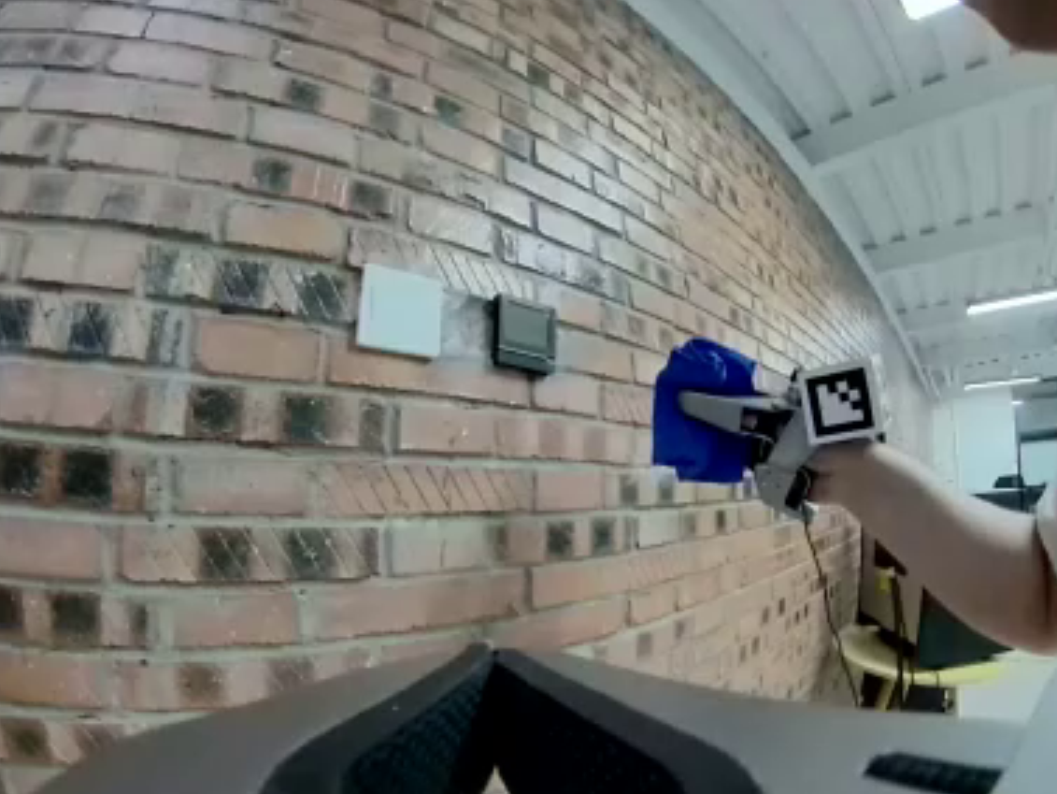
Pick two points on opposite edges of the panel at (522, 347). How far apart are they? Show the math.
True size: about 9.0 cm
Opposite edges: (522, 301), (522, 374)
Apparent size = 374 - 301 = 73 px
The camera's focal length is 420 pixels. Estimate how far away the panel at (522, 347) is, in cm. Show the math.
Distance = focal length * true size / apparent size = 420 * 9.0 / 73 = 51.8 cm
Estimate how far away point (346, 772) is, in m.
0.056
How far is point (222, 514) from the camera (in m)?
0.329
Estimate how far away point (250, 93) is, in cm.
34.3
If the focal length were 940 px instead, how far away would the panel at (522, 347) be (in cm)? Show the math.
Distance = focal length * true size / apparent size = 940 * 9.0 / 73 = 115.9 cm
